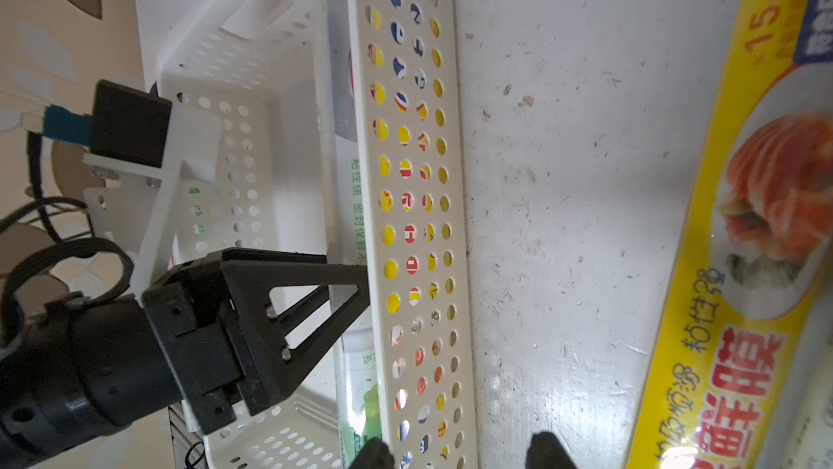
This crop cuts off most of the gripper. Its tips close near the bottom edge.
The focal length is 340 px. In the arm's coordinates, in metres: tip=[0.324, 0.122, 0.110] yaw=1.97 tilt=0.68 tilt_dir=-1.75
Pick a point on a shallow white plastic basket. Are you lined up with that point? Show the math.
Shallow white plastic basket: at (237, 58)
Where the gripper would land if it went straight down: (563, 351)
Gap right in the image ~ -0.234 m
Gap up in the image ~ 0.177 m
Image right, in the arm's axes = (cos(yaw), sin(yaw)) = (cos(1.97), sin(1.97)) = (-0.389, 0.921)
Image up, in the arm's axes = (-sin(yaw), cos(yaw)) = (-0.921, -0.389)
Move = gap right * image right + gap up * image up = -0.234 * (-0.389, 0.921) + 0.177 * (-0.921, -0.389) = (-0.072, -0.284) m
New position = tip + move = (0.324, 0.122) + (-0.072, -0.284) = (0.252, -0.162) m
Distance to move = sqrt((-0.072)**2 + (-0.284)**2) = 0.293 m
Lined up (within 0.02 m)? 0.293 >= 0.02, so no
